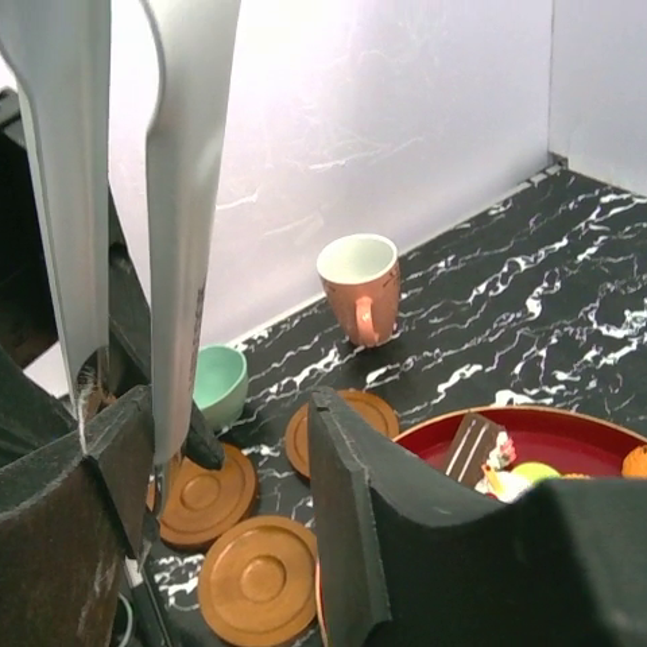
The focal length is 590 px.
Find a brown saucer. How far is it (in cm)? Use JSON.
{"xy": [259, 566], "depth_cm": 48.2}
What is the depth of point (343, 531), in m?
0.08
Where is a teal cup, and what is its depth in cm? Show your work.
Location: (223, 371)
Edges: (221, 345), (221, 427)
Span in the image = 427 - 345 = 82 px
Physical span: about 8.7 cm
Depth = focal length * physical span / span in the image = 590 * 8.7 / 82 = 62.6 cm
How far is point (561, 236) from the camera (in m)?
0.70
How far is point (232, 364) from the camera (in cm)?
61.5
